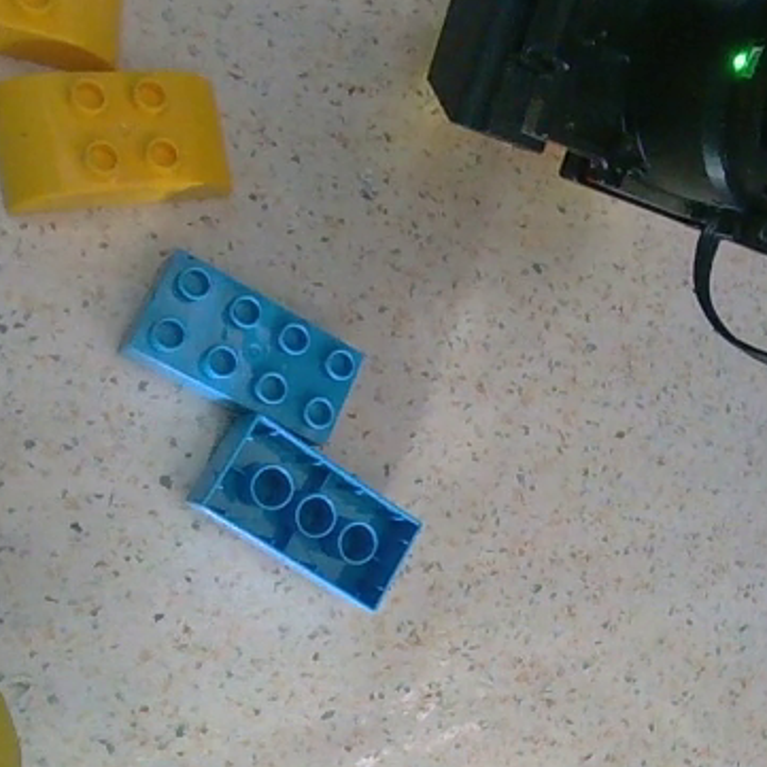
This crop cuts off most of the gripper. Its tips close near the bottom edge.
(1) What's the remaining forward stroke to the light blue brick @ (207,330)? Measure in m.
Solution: About 0.152 m.
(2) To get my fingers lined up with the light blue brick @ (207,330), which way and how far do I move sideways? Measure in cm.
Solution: 6.2 cm to the left.
